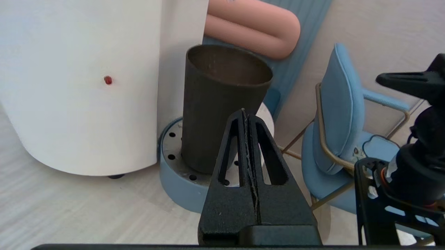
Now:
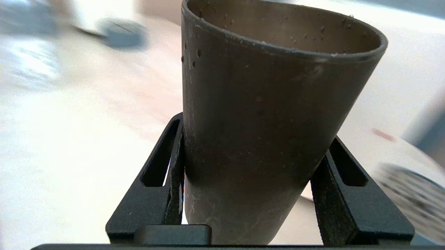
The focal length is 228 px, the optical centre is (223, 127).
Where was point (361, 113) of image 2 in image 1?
[72, 59]
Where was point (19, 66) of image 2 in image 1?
out of view
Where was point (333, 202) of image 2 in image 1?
on the gripper
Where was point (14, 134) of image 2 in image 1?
out of view
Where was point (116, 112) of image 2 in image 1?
out of view
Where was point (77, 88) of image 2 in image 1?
out of view
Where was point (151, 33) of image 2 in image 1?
out of view
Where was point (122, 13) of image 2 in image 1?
out of view
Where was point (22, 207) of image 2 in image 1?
out of view
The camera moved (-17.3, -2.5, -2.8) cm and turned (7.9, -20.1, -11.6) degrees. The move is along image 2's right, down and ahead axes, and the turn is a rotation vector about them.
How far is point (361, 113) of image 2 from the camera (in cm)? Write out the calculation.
Same point in image 1: (72, 59)
Lens distortion: small
Without the rotation = (72, 59) rotated by (-7.9, 20.1, 11.6) degrees = (182, 82)
Shift in x = 182 - 361 = -179 px
Pixels from centre = 182 - 223 = -41 px
Depth = (focal length * move right - pixels from centre * move ahead) / shift = (228 * (-17.3) - (-41) * (-2.8)) / (-179) = (-3944.4 - 114.8) / (-179) = -4059.2 / (-179) = 22.7 cm
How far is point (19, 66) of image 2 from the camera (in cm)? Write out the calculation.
Same point in image 1: out of view, so can't triangulate
Depth by eye ~ 40.8 cm
